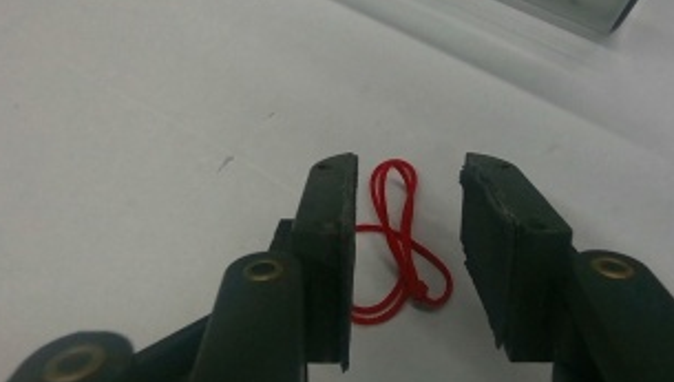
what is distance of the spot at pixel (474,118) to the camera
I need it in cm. 13.2 cm
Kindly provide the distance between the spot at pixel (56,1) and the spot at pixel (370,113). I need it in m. 0.118 m
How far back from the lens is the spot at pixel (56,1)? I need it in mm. 167 mm
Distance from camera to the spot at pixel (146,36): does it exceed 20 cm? no
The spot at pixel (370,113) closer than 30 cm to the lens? yes
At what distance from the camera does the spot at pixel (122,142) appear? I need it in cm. 14.5 cm
